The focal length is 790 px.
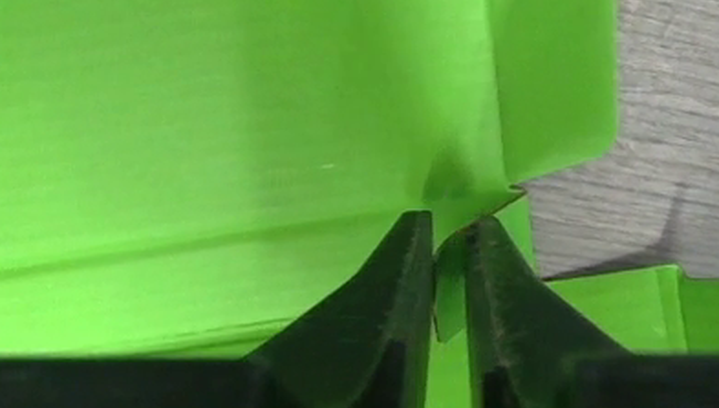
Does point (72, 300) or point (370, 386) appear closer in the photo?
point (370, 386)

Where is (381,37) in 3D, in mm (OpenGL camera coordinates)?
(4, 30, -141)

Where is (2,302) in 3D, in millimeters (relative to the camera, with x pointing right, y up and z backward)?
(-69, -19, -167)

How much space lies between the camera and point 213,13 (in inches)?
5.54

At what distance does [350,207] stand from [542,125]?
0.133ft

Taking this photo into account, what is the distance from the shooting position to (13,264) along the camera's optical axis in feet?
0.536

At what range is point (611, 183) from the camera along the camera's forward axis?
155mm

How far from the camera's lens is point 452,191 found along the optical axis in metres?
0.154

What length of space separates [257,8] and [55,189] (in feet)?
0.172

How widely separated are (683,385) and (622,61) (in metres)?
0.121

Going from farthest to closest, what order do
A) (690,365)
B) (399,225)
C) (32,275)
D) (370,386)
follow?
(32,275), (399,225), (370,386), (690,365)

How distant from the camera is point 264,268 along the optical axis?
0.163m

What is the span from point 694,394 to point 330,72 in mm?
118

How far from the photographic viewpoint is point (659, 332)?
16.8 cm

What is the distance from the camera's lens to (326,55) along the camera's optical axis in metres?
0.143

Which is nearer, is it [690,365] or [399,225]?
[690,365]

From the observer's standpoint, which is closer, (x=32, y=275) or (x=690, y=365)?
(x=690, y=365)

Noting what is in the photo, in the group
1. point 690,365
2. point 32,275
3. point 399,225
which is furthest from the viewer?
point 32,275

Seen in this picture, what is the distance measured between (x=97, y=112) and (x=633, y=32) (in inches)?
3.92

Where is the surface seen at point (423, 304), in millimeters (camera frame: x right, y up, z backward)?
(11, -16, -129)

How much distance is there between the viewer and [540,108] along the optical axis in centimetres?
14.6

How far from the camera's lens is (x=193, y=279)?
0.540 feet
